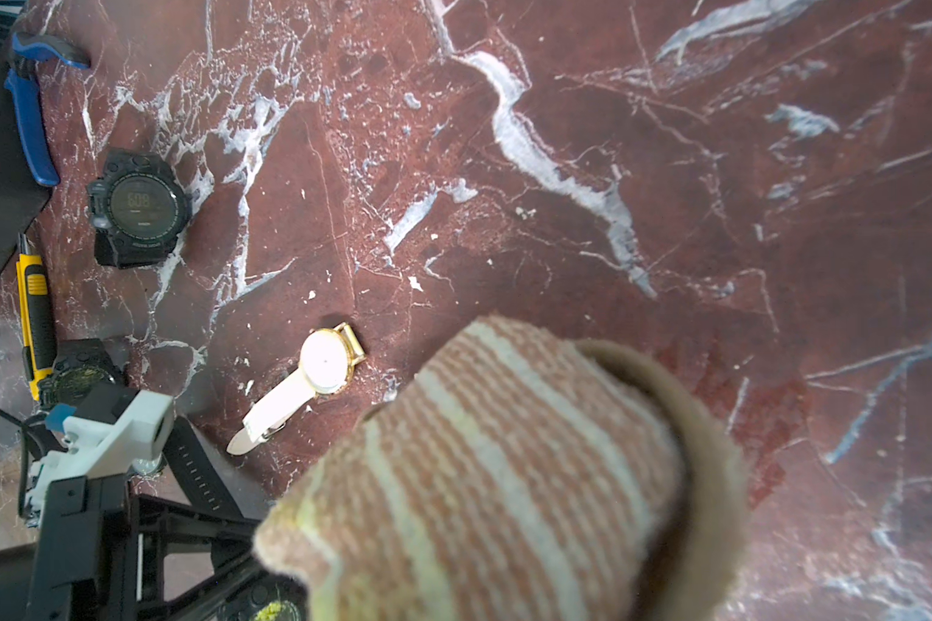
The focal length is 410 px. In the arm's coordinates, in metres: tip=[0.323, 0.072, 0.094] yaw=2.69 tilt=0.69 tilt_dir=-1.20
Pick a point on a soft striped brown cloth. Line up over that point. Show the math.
Soft striped brown cloth: at (499, 573)
Spot straight below the gripper: (519, 439)
Error right in the image ≈ 0.024 m (measured parallel to the ground, though from here the point appears left of the landing spot)
Error up in the image ≈ 0.005 m (measured parallel to the ground, though from here the point appears below the landing spot)
Image right, in the arm's axes = (cos(yaw), sin(yaw)) = (cos(2.69), sin(2.69)) = (-0.900, 0.436)
Image up, in the arm's axes = (-sin(yaw), cos(yaw)) = (-0.436, -0.900)
Move = error right × image right + error up × image up = 0.024 × (-0.900, 0.436) + 0.005 × (-0.436, -0.900) = (-0.024, 0.006) m
Goal = tip + move = (0.323, 0.072) + (-0.024, 0.006) = (0.299, 0.078) m
Length of the move = √((-0.024)² + 0.006²) = 0.025 m
Lined up before moving (within 0.02 m)? 0.025 ≥ 0.02, so no
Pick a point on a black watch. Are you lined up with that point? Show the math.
Black watch: at (142, 212)
Spot straight below the gripper: (519, 439)
Error right in the image ≈ -0.231 m
Error up in the image ≈ 0.103 m
Image right, in the arm's axes = (cos(yaw), sin(yaw)) = (cos(2.69), sin(2.69)) = (-0.900, 0.436)
Image up, in the arm's axes = (-sin(yaw), cos(yaw)) = (-0.436, -0.900)
Move = error right × image right + error up × image up = -0.231 × (-0.900, 0.436) + 0.103 × (-0.436, -0.900) = (0.163, -0.193) m
Goal = tip + move = (0.323, 0.072) + (0.163, -0.193) = (0.486, -0.121) m
Length of the move = √(0.163² + (-0.193)²) = 0.253 m
Lined up (within 0.02 m)? 0.253 ≥ 0.02, so no
